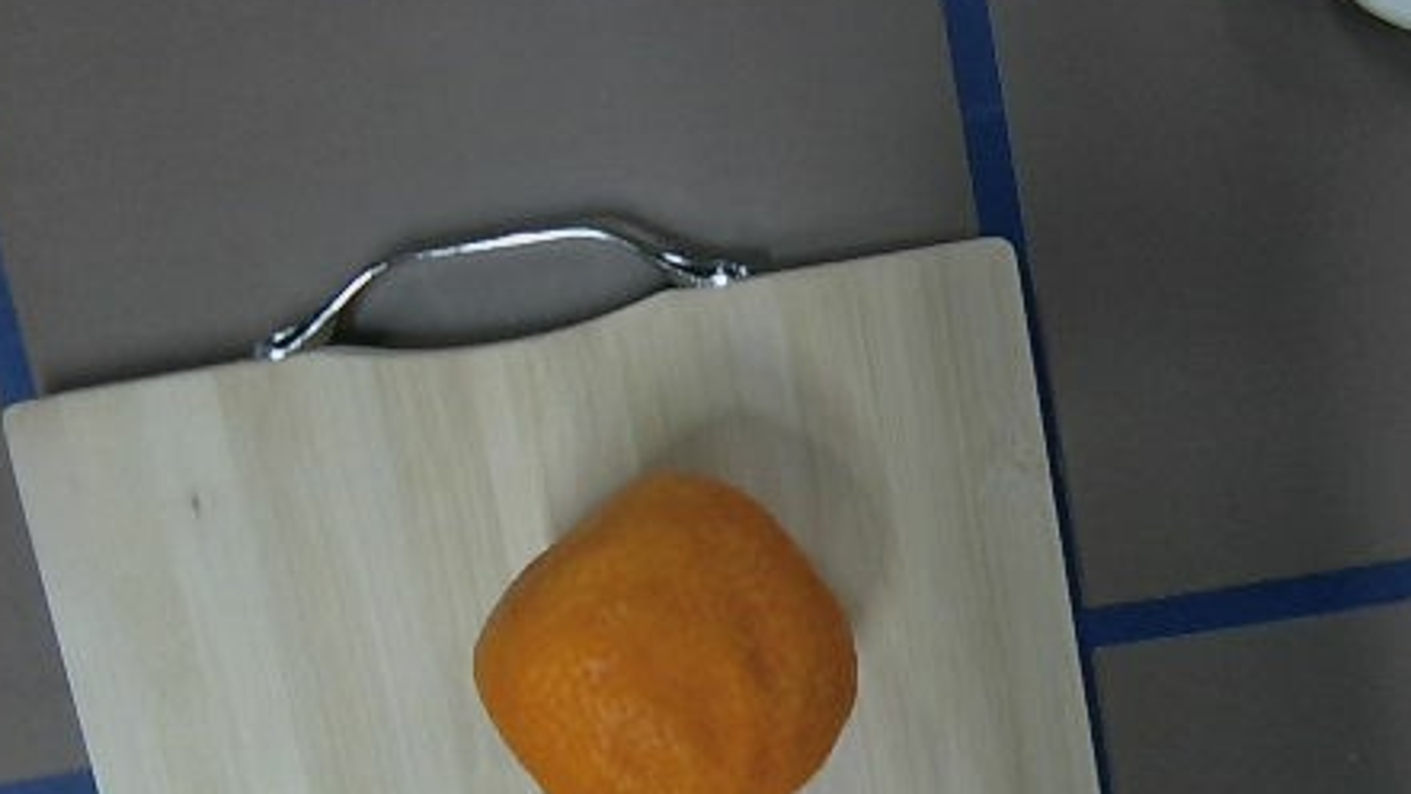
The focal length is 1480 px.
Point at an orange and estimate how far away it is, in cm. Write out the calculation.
Position in the image: (663, 661)
Endpoints: (539, 780), (809, 564)
Apparent size = sqrt((809 - 539)^2 + (780 - 564)^2) = 346 px
True size ≈ 6.6 cm
Depth = focal length * true size / apparent size = 1480 * 6.6 / 346 = 28.2 cm
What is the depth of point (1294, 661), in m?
0.348
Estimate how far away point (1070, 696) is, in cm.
34.3
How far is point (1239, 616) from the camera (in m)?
0.347
